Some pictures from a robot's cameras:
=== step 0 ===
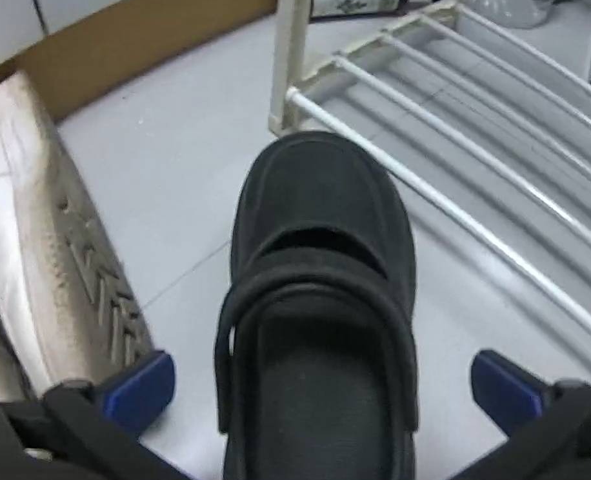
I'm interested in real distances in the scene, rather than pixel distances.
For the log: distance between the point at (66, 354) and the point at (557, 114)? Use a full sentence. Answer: The direct distance between the point at (66, 354) and the point at (557, 114) works out to 47.5 cm.
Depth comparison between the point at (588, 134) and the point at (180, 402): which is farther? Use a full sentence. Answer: Between the point at (588, 134) and the point at (180, 402), the one lying at greater depth is the point at (588, 134).
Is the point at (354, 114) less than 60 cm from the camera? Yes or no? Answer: yes
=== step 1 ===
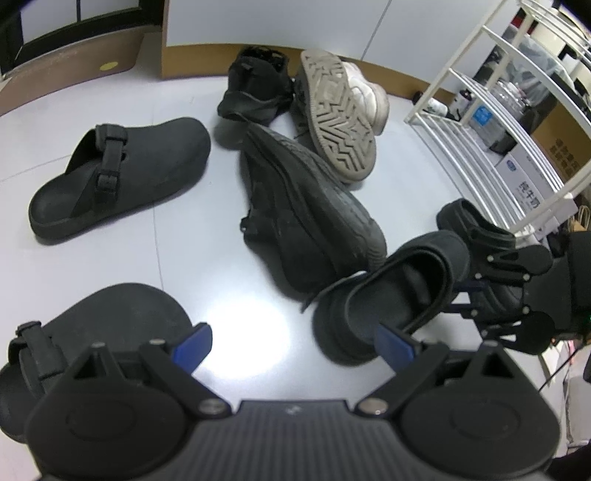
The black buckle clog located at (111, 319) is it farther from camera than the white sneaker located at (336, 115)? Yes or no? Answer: no
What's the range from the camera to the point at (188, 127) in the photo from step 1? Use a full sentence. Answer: The point at (188, 127) in the photo from step 1 appears at a camera distance of 33.4 cm.
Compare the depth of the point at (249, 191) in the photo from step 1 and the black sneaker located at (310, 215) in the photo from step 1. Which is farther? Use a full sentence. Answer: Of the pair the point at (249, 191) in the photo from step 1 and the black sneaker located at (310, 215) in the photo from step 1, the one farther out is the point at (249, 191) in the photo from step 1.
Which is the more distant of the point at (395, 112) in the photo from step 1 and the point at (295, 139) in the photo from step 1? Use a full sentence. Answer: Between the point at (395, 112) in the photo from step 1 and the point at (295, 139) in the photo from step 1, the one lying at greater depth is the point at (395, 112) in the photo from step 1.
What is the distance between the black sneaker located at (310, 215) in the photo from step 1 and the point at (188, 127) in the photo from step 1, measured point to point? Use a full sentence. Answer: The distance separating the black sneaker located at (310, 215) in the photo from step 1 and the point at (188, 127) in the photo from step 1 is roughly 22.7 cm.
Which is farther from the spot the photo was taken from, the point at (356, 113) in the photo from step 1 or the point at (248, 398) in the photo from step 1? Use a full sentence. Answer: Ranking the point at (356, 113) in the photo from step 1 and the point at (248, 398) in the photo from step 1 by depth, the farther comes out as the point at (356, 113) in the photo from step 1.
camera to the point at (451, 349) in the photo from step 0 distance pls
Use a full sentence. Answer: The camera sees the point at (451, 349) in the photo from step 0 at a depth of 29.1 cm.
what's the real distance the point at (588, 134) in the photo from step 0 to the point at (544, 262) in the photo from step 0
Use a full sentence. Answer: The point at (588, 134) in the photo from step 0 and the point at (544, 262) in the photo from step 0 sit about 18.6 cm from each other.
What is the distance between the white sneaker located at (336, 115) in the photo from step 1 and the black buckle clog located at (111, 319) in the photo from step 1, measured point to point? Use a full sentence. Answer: Taking depth into account, the white sneaker located at (336, 115) in the photo from step 1 and the black buckle clog located at (111, 319) in the photo from step 1 are 43.0 cm apart.
